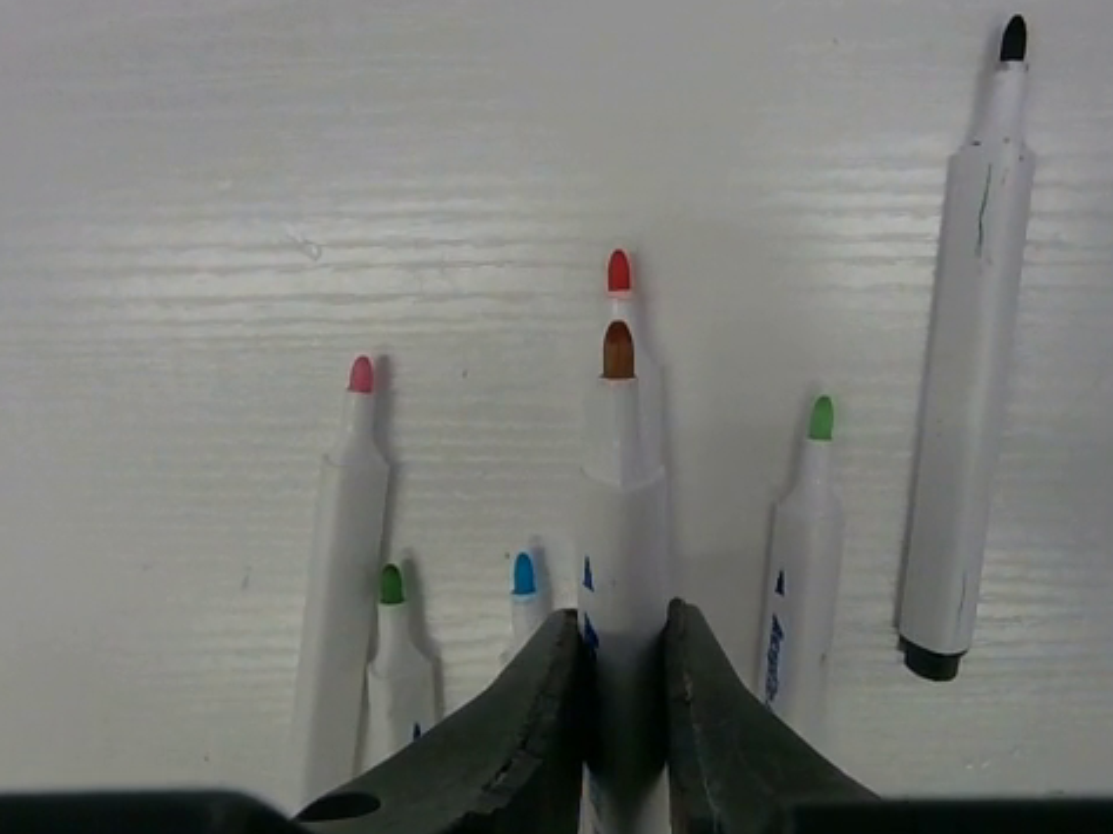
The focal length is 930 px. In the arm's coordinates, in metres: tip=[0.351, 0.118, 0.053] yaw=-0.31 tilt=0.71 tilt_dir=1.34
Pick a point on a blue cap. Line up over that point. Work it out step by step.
Blue cap: at (522, 562)
Going straight down, the gripper lands at: (627, 629)
Gap right in the image ~ -0.023 m
Gap up in the image ~ 0.005 m
Image right, in the arm's axes = (cos(yaw), sin(yaw)) = (cos(-0.31), sin(-0.31)) = (0.952, -0.305)
Image up, in the arm's axes = (-sin(yaw), cos(yaw)) = (0.305, 0.952)
Move = gap right * image right + gap up * image up = -0.023 * (0.952, -0.305) + 0.005 * (0.305, 0.952) = (-0.020, 0.012) m
New position = tip + move = (0.351, 0.118) + (-0.020, 0.012) = (0.331, 0.130) m
Length of the move = sqrt((-0.020)**2 + 0.012**2) = 0.023 m
Lined up before the move (within 0.02 m)? 0.023 >= 0.02, so no
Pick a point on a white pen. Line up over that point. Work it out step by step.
White pen: at (987, 207)
Going straight down, the gripper lands at: (627, 629)
Gap right in the image ~ 0.060 m
Gap up in the image ~ 0.068 m
Image right, in the arm's axes = (cos(yaw), sin(yaw)) = (cos(-0.31), sin(-0.31)) = (0.952, -0.305)
Image up, in the arm's axes = (-sin(yaw), cos(yaw)) = (0.305, 0.952)
Move = gap right * image right + gap up * image up = 0.060 * (0.952, -0.305) + 0.068 * (0.305, 0.952) = (0.078, 0.046) m
New position = tip + move = (0.351, 0.118) + (0.078, 0.046) = (0.429, 0.164) m
Length of the move = sqrt(0.078**2 + 0.046**2) = 0.091 m
Lined up before the move (within 0.02 m)? 0.091 >= 0.02, so no
